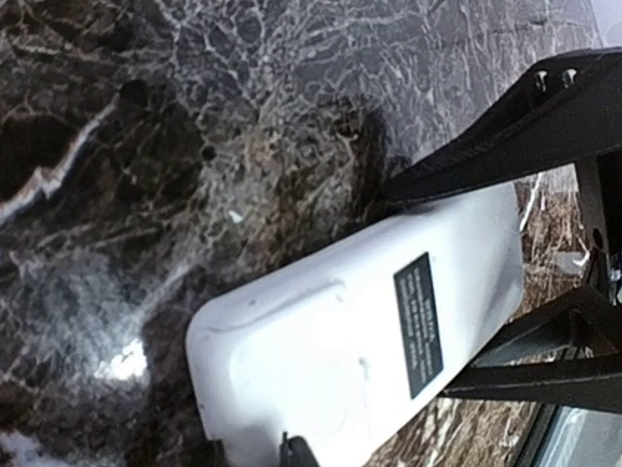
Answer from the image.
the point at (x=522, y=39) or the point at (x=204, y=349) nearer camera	point at (x=204, y=349)
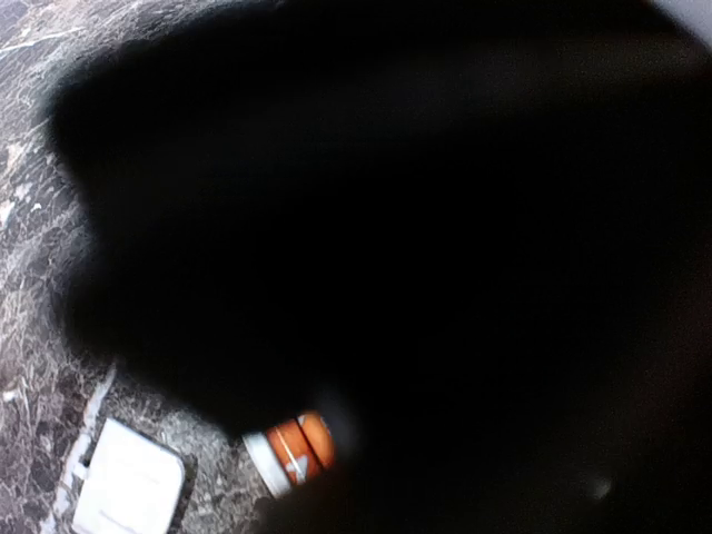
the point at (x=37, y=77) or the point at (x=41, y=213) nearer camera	point at (x=41, y=213)
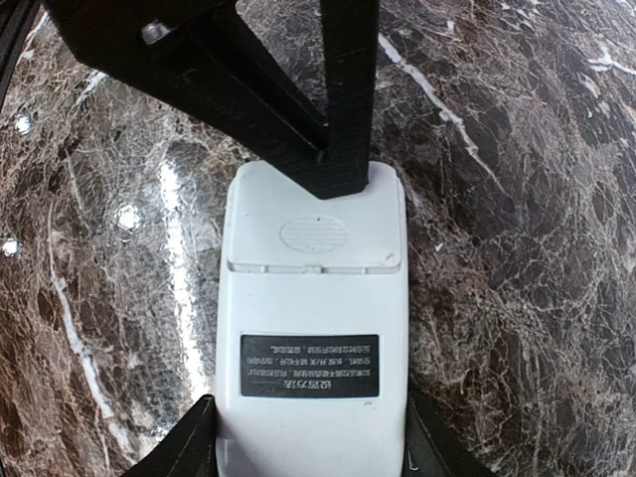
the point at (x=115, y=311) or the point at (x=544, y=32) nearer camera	point at (x=115, y=311)
